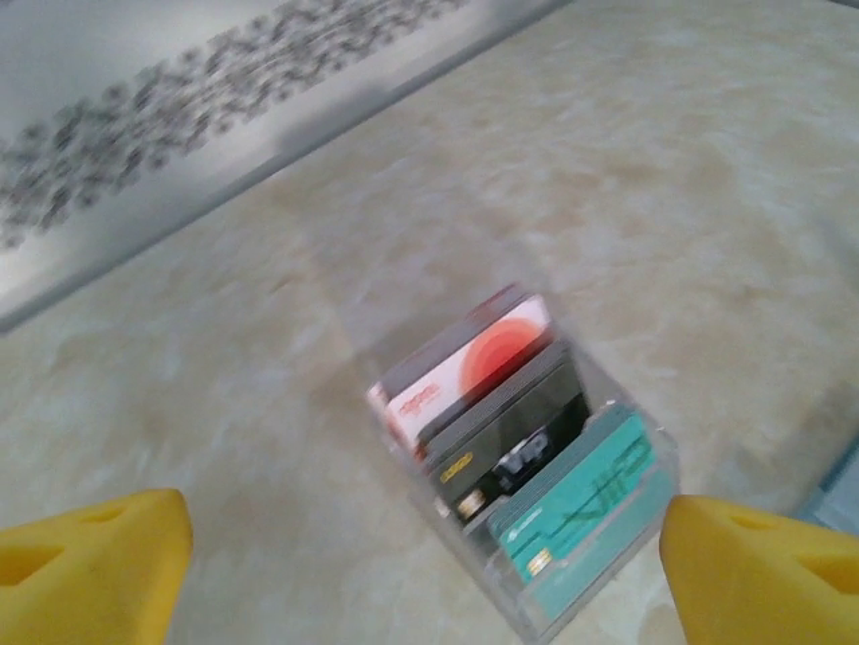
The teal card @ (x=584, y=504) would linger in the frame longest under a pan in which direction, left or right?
right
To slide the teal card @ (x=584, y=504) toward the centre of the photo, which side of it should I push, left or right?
right
